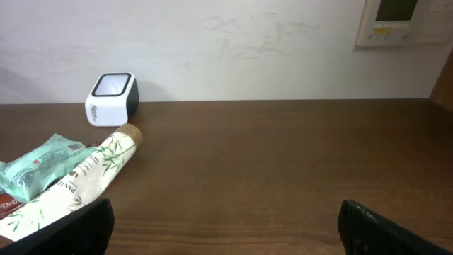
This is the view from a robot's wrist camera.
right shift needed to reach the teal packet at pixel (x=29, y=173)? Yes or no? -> No.
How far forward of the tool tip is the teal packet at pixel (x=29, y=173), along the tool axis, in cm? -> 16.2 centimeters.
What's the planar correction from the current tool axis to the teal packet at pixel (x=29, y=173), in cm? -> Left by 24.6 centimeters, down by 10.1 centimeters.
